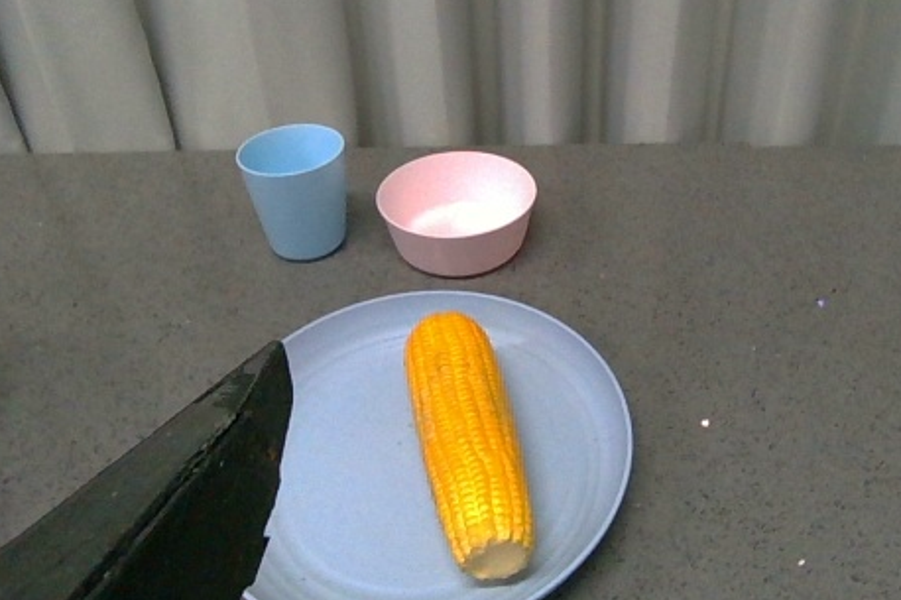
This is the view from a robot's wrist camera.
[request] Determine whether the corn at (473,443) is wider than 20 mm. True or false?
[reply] True
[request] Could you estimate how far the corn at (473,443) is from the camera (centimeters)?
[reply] It's 37 cm away.
